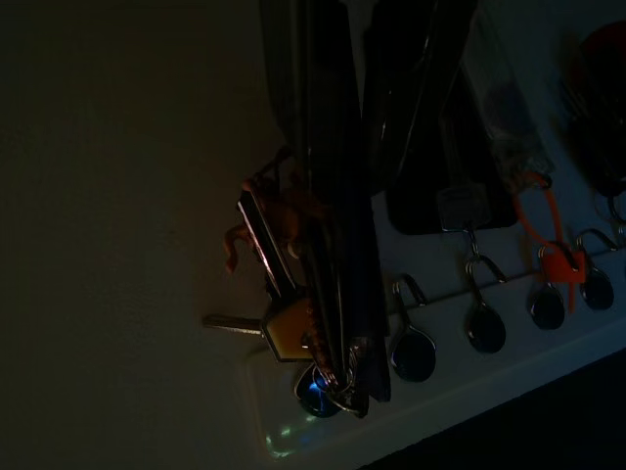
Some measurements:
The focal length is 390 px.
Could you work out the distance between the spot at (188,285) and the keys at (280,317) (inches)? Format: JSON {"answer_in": 2.0}
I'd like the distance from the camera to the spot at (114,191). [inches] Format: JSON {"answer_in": 5.6}
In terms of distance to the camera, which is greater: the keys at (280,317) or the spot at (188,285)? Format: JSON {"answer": "spot at (188,285)"}
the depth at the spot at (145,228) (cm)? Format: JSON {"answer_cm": 14.2}
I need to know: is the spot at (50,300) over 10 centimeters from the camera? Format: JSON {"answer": true}
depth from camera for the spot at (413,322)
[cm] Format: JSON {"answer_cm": 17.4}
